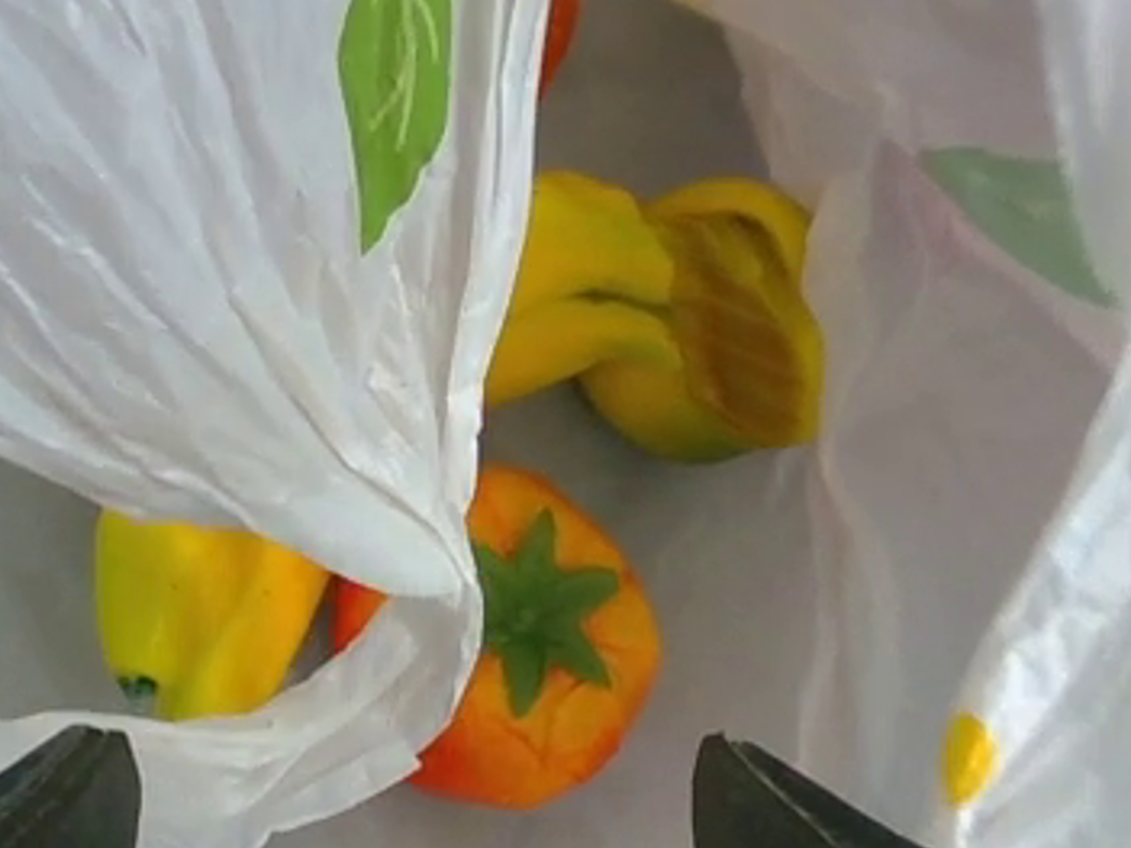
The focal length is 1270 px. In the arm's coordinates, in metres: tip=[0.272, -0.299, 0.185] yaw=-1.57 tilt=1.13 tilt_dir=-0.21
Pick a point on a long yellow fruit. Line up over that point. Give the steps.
Long yellow fruit: at (204, 611)
Going straight down, the gripper lands at: (312, 785)
Gap right in the picture ≈ -0.004 m
Gap up in the picture ≈ 0.035 m
Picture right, in the arm's axes = (cos(yaw), sin(yaw)) = (cos(-1.57), sin(-1.57)) = (0.001, -1.000)
Picture up, in the arm's axes = (-sin(yaw), cos(yaw)) = (1.000, 0.001)
Move = gap right × picture right + gap up × picture up = -0.004 × (0.001, -1.000) + 0.035 × (1.000, 0.001) = (0.035, 0.004) m
Target = tip + move = (0.272, -0.299) + (0.035, 0.004) = (0.307, -0.295) m
Distance to move = √(0.035² + 0.004²) = 0.035 m
Already lined up (within 0.02 m)? 0.035 ≥ 0.02, so no
